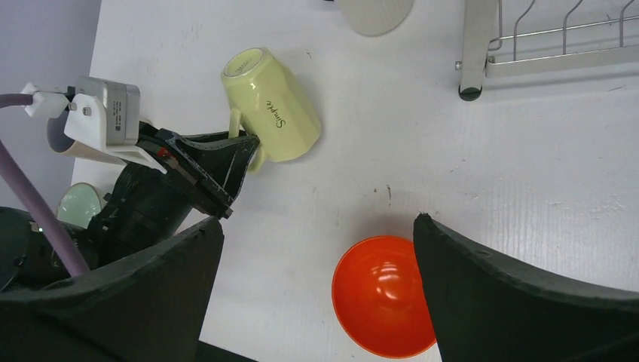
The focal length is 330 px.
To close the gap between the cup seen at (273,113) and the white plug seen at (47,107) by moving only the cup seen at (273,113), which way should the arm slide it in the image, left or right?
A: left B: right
A
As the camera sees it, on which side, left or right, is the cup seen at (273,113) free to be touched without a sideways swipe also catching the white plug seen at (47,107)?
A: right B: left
A
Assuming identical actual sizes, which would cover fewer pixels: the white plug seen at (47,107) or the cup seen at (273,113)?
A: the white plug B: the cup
B
